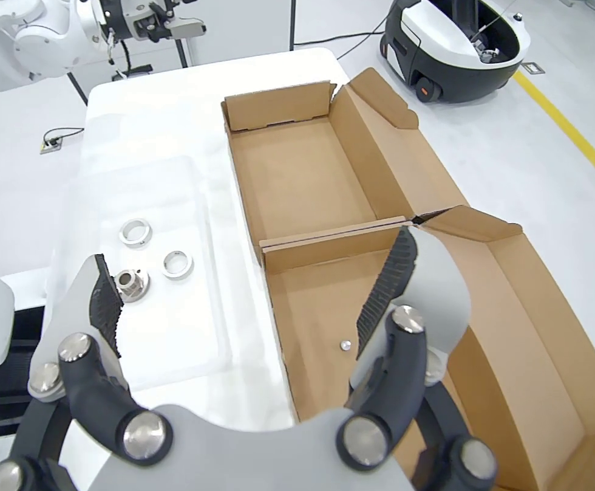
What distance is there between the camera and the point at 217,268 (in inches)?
17.06

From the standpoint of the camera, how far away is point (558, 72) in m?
1.907

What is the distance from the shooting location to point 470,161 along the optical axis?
151.0 centimetres

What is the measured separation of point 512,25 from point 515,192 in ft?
2.855

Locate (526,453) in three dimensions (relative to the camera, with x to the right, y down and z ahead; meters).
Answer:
(0.226, 0.205, 0.299)

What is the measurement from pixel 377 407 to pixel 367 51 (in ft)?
7.455

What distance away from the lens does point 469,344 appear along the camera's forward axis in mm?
358

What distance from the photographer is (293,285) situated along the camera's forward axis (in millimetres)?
428

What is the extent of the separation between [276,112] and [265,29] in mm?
537

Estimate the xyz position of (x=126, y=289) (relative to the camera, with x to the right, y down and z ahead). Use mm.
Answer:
(-244, 63, 389)

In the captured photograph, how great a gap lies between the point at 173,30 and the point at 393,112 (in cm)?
47.9

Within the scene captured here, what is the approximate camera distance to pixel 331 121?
58.9 centimetres

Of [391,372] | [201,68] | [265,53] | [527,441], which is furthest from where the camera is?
[265,53]

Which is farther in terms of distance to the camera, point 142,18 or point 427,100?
point 427,100

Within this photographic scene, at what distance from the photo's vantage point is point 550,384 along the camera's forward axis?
406mm

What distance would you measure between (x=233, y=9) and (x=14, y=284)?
998 millimetres

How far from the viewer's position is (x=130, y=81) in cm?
63.1

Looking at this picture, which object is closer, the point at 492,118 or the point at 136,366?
the point at 136,366

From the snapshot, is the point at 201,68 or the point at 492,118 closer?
the point at 201,68

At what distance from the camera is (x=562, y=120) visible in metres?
1.681

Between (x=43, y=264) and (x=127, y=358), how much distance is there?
111.3 cm

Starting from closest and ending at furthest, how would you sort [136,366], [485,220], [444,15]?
1. [136,366]
2. [485,220]
3. [444,15]

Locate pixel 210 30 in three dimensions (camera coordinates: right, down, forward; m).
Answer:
(-0.268, -0.663, 0.847)
